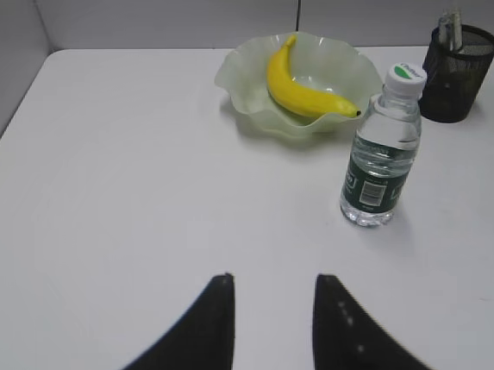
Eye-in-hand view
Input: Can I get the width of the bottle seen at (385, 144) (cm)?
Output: about 5.5 centimeters
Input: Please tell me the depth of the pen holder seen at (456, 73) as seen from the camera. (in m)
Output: about 0.522 meters
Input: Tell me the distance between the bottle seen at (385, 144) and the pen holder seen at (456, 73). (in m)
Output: about 0.230 meters
